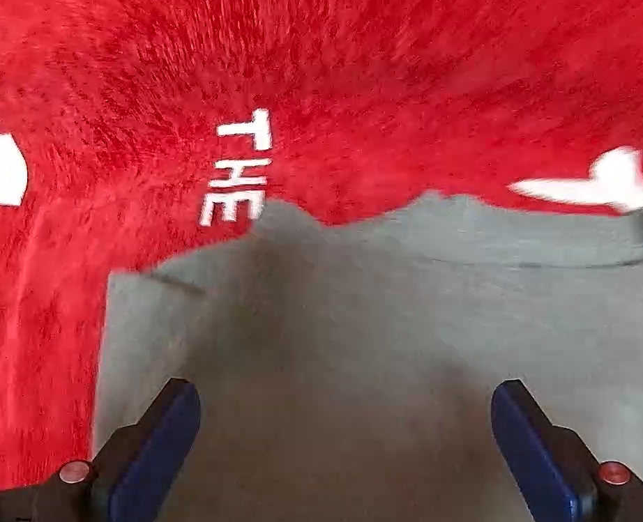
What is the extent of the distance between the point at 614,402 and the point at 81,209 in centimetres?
31.3

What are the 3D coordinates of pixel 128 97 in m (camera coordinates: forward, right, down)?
(0.217, -0.111, -0.094)

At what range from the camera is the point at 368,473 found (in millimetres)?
130

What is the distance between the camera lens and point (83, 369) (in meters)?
0.168

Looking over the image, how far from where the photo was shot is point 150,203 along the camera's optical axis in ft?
0.765

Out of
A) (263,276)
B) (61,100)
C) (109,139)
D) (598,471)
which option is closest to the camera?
(598,471)

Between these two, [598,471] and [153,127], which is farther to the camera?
[153,127]

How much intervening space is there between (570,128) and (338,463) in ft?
0.740

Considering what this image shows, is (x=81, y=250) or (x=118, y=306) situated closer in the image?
(x=118, y=306)

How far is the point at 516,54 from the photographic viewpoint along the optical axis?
0.180 metres

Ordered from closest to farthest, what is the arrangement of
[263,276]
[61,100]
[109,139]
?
[263,276] → [61,100] → [109,139]

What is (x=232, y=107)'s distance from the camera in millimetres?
235

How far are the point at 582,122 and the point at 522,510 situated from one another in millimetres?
214

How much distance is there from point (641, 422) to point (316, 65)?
0.740ft

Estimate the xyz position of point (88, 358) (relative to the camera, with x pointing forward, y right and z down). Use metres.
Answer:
(0.171, -0.106, 0.043)

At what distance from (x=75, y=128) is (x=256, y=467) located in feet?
0.766

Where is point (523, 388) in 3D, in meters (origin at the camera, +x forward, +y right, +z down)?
(0.101, 0.053, 0.034)

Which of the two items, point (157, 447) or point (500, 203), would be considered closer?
point (157, 447)

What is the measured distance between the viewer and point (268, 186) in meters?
0.236

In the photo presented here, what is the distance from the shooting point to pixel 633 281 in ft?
0.590

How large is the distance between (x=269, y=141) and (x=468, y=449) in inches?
8.00

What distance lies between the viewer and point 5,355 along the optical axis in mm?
183

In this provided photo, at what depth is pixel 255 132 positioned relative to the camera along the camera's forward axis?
0.253 m
